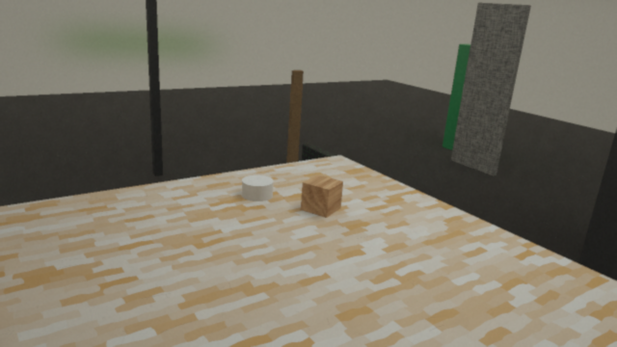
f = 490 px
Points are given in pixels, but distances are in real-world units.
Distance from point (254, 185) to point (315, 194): 0.107 m
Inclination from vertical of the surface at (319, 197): 0°
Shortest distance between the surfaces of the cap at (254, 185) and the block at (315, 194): 0.063 m
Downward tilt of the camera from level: 19°
